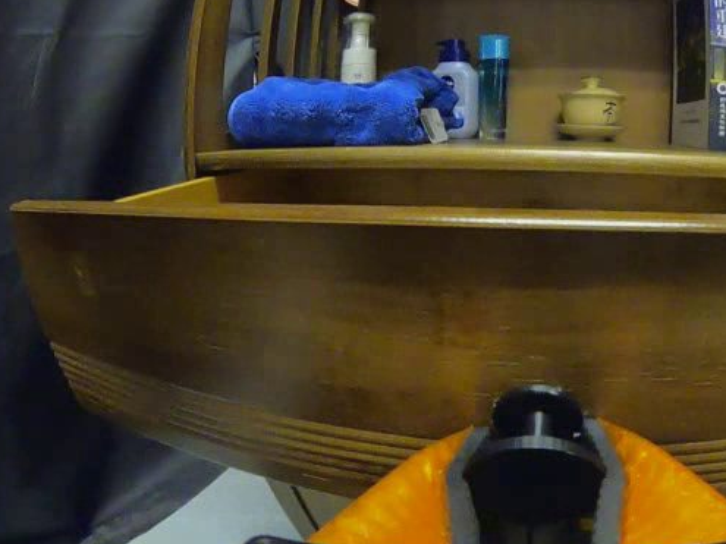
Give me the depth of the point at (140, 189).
100 cm
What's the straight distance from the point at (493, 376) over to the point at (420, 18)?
65 cm
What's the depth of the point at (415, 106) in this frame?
33 cm
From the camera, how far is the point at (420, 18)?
61 cm
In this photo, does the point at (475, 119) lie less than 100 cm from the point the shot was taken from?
yep
